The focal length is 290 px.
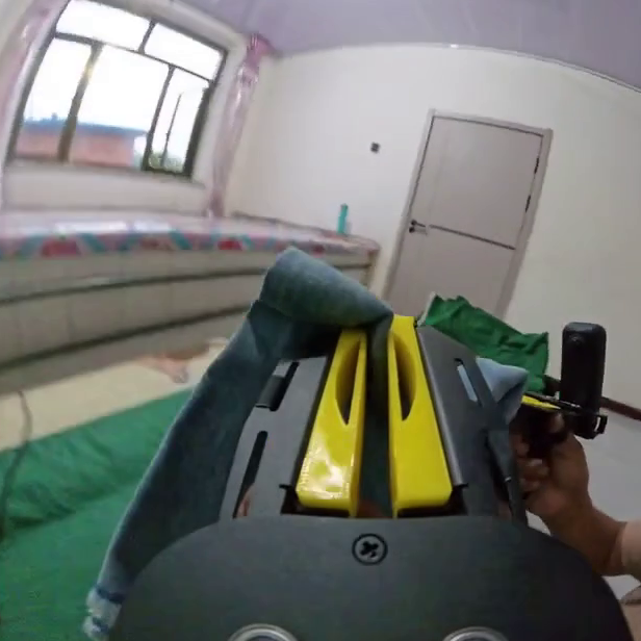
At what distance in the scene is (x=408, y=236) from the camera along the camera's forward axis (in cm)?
331.1

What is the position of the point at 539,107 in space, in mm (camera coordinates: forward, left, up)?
(2173, -2337, 2494)

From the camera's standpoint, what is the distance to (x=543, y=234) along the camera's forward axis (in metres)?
2.463

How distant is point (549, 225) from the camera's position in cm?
240.5

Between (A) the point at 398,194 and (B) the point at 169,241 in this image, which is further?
(A) the point at 398,194

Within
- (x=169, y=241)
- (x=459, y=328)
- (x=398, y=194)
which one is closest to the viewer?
(x=459, y=328)

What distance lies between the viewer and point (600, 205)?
79.58 inches

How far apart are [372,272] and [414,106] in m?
2.208

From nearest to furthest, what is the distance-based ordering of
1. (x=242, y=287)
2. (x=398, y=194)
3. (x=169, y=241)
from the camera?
(x=169, y=241), (x=242, y=287), (x=398, y=194)

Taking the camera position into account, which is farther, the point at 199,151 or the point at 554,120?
the point at 199,151

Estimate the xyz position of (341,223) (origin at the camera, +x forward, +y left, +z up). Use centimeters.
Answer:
(356.4, -24.0, 121.7)

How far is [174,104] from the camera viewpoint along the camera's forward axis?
10.530 feet

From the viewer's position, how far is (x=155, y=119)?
3.108 metres

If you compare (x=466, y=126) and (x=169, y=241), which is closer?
(x=169, y=241)

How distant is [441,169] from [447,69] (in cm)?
143.2

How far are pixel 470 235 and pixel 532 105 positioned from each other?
180.9cm

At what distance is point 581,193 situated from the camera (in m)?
2.129

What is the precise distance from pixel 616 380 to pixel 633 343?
473mm

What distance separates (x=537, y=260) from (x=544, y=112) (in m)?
1.793

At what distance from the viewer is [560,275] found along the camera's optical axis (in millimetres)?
2424

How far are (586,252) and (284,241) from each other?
3.068 metres

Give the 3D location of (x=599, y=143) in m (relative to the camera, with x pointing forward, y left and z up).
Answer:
(1.858, -2.919, 2.028)

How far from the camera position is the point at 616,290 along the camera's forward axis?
2062 mm
